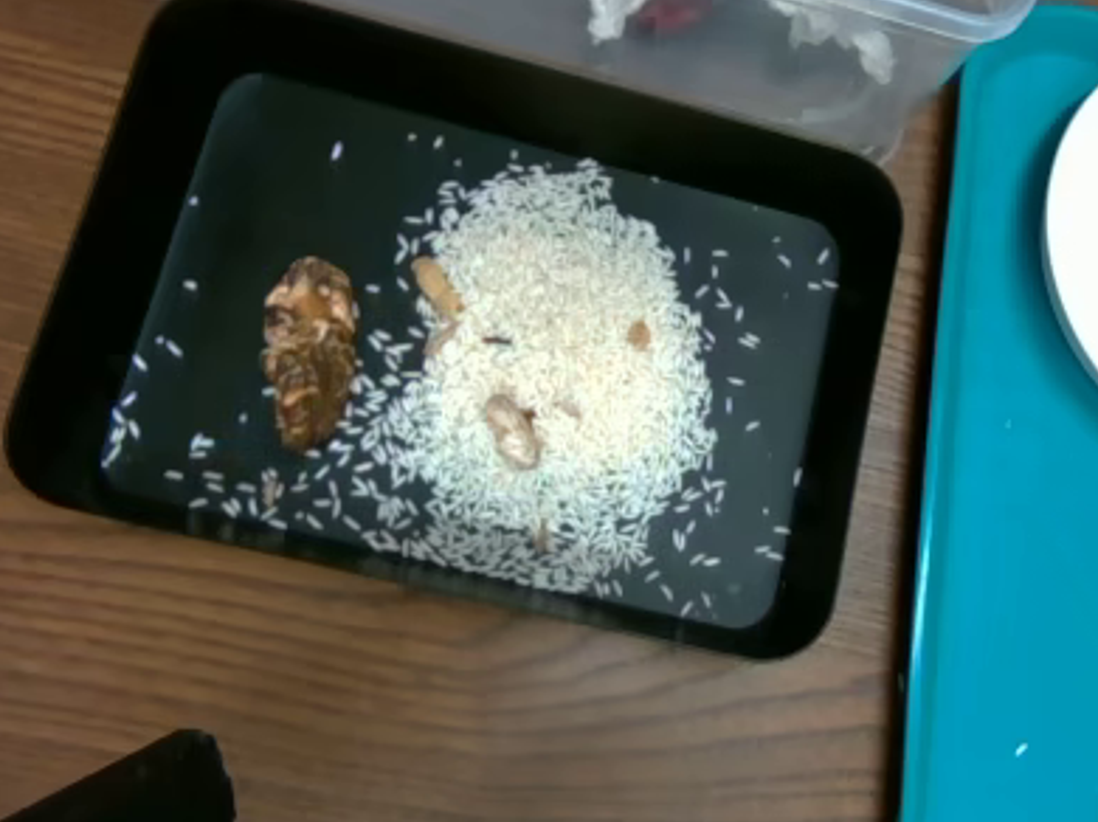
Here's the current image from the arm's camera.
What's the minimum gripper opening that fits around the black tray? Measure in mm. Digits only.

189

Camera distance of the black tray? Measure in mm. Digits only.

345

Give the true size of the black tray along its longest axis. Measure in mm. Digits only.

271

